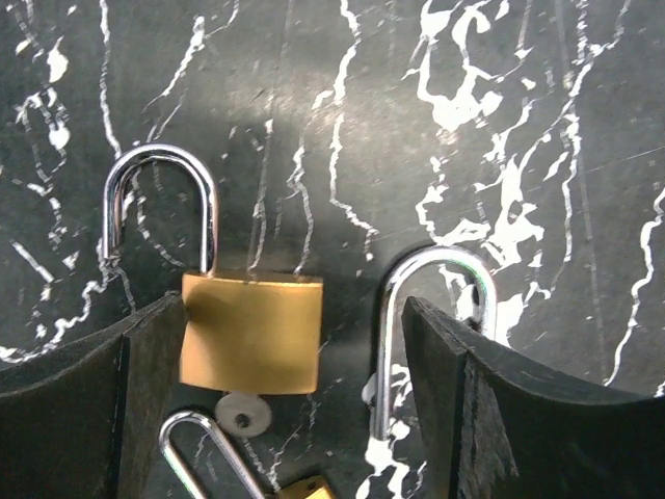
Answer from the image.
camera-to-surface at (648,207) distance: 0.183 m
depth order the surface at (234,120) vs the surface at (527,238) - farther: the surface at (527,238)
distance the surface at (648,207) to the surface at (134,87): 0.198 m
